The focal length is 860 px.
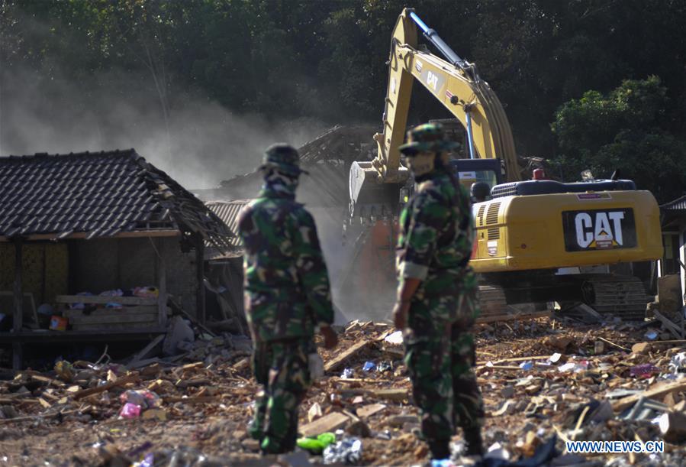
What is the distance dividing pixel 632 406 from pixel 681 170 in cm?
2271

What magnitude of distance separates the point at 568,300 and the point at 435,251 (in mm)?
8400

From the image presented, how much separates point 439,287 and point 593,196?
7.14 m

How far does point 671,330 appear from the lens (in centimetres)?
1111

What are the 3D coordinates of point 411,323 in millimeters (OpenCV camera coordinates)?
(425, 557, 5312)

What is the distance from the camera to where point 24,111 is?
39312mm

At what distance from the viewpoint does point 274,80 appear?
124 feet

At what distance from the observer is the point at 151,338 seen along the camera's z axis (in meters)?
14.0

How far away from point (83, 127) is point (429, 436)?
36792 millimetres

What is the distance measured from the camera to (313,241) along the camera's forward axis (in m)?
5.34

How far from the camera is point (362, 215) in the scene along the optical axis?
2028cm

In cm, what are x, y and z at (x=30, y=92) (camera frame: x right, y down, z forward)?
(-1411, -635, 3884)

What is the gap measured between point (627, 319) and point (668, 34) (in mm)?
24133

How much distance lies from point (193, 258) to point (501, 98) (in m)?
21.0

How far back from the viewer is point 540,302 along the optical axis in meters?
13.3

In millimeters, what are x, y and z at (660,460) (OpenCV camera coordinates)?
(2037, 1454, 5512)

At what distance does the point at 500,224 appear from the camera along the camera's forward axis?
11852 mm

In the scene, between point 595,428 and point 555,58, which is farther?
point 555,58

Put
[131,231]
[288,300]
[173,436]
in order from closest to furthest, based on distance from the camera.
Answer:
[288,300] < [173,436] < [131,231]

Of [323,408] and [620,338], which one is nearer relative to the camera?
[323,408]

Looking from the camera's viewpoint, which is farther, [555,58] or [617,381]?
[555,58]

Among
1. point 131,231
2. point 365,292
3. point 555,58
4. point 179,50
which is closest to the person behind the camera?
point 131,231

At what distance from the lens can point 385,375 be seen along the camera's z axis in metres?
9.82
